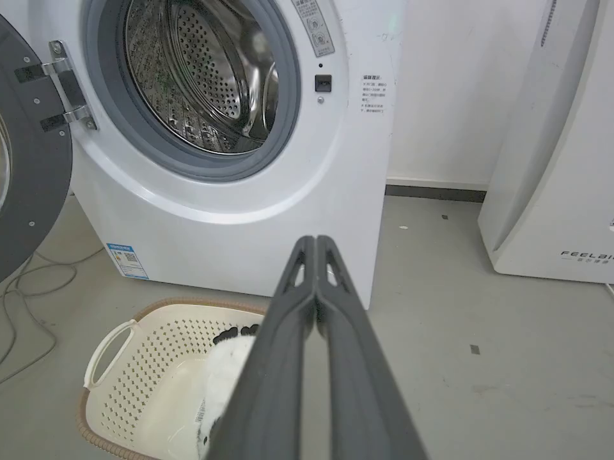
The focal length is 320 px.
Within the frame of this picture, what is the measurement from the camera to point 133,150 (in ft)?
1.834

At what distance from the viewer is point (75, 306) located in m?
0.758

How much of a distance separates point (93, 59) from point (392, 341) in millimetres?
727

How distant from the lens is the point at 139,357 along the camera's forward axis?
53.7cm

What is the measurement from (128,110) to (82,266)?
21.89 inches

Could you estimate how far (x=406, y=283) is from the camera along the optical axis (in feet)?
2.519

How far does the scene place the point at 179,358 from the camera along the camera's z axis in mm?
612

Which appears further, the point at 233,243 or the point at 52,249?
the point at 52,249

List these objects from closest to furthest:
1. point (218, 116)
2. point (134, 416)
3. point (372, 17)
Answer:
point (372, 17), point (134, 416), point (218, 116)

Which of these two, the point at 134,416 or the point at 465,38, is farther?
the point at 465,38

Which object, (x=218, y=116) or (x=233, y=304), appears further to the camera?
(x=218, y=116)

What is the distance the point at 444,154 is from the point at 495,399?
659 mm

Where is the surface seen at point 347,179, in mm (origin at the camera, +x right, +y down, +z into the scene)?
(62, -78, 483)

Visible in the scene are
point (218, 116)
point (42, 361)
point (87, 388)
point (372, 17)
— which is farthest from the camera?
point (218, 116)

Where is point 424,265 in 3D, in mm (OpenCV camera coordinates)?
(305, 91, 814)

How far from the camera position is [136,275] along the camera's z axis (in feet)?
2.523

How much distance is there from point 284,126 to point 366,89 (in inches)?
5.23

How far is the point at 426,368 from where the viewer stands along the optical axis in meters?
0.599

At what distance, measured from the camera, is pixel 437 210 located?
3.261 feet

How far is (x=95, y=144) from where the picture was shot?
56.5cm

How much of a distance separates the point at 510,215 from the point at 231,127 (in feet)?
2.425

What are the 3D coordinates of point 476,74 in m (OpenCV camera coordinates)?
(0.432, -0.399, 0.786)

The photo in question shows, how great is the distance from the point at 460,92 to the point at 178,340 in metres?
0.898
